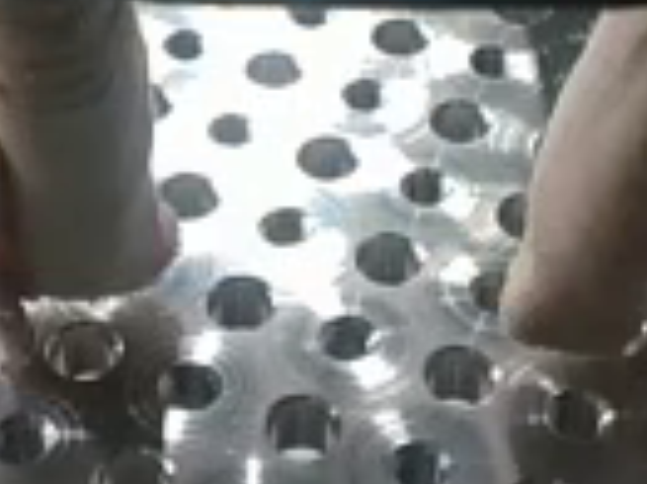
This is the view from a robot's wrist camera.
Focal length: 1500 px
> I want to know how far the point at 135,333 is from the camera.
18.0 cm.
> distance camera the point at 550,51
21.8 cm.
> Between the point at 254,125 and the point at 382,461, what's closest to the camera?
The point at 382,461.
> From the camera's viewpoint, is the point at 521,427 closer in than the point at 353,76?
Yes.
> Estimate depth: the point at 338,328.
18.1 cm.
